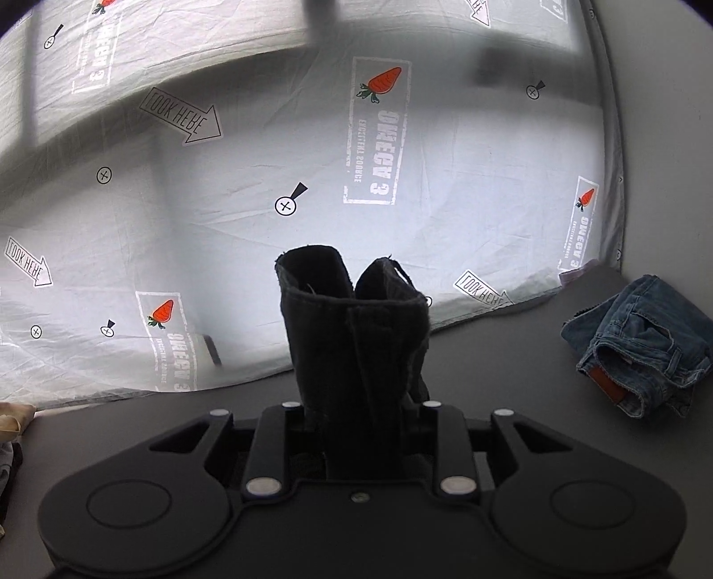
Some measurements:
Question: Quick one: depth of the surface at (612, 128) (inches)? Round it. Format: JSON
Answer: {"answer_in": 19}

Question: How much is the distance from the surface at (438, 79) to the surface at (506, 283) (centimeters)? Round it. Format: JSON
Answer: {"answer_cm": 42}

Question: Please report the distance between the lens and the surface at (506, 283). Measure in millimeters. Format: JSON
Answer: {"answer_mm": 643}

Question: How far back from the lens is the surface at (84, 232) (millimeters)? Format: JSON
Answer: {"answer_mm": 383}

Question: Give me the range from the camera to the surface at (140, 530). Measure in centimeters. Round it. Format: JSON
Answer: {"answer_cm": 4}

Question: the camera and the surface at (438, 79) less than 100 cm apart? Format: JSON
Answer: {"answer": true}

